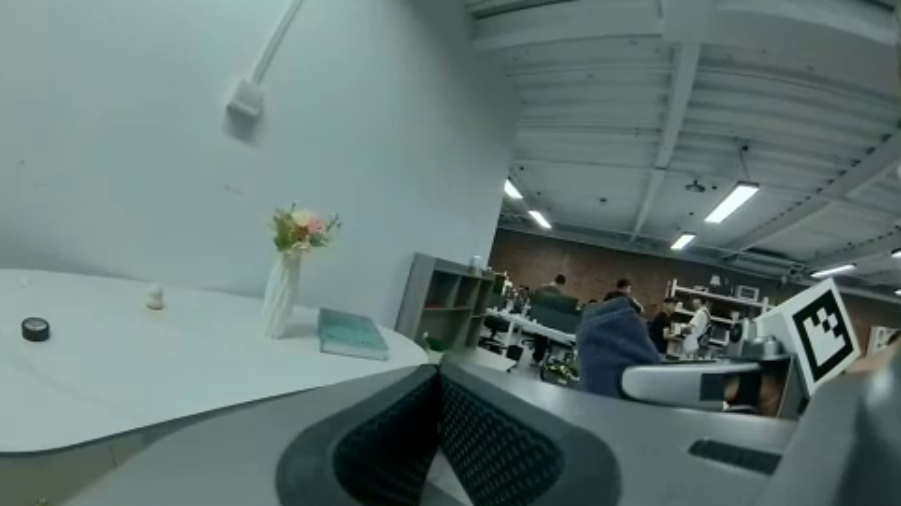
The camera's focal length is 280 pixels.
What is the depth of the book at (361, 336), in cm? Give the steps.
Actual size ~ 17.6 cm
Opposite edges: (317, 329), (386, 340)
Size in pixels = sqrt((386 - 317)**2 + (340 - 329)**2) = 70 px
Depth = focal length * actual size / size in pixels = 280 * 17.6 / 70 = 70.4 cm
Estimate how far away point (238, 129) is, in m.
0.668
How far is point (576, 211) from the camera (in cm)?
453.8
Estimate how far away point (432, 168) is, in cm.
144.8
